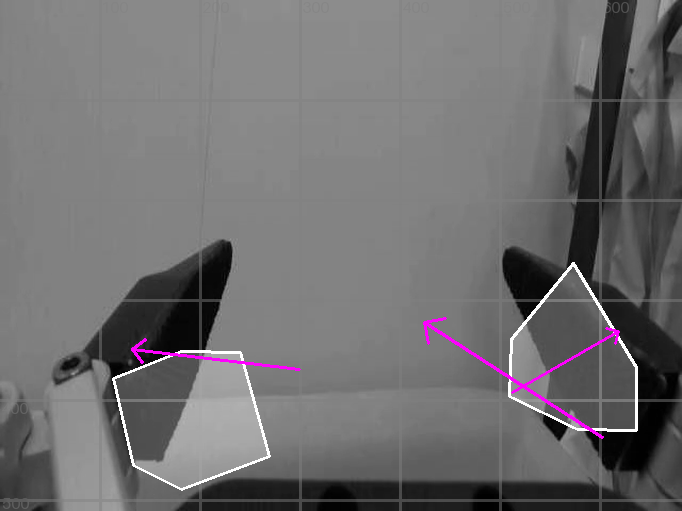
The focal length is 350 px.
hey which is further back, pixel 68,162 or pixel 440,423 Pixel 440,423, I'd say.
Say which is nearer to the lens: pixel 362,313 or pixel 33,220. Pixel 33,220 is in front.
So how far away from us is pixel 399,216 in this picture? Approximately 25.5 inches.
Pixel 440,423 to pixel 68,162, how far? 25.4 inches
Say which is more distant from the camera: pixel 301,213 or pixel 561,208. Pixel 561,208 is more distant.
